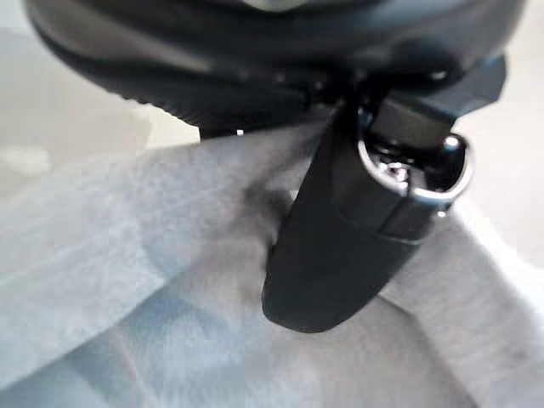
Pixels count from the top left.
The distance from the camera to the spot at pixel (110, 70) is 53 mm.
The distance from the camera to the spot at pixel (308, 150) is 83 mm.
The distance from the camera to the spot at pixel (355, 65) is 51 mm.
The distance from the camera to the spot at pixel (207, 180) is 90 mm.
The distance from the camera to the spot at pixel (296, 232) is 77 mm.
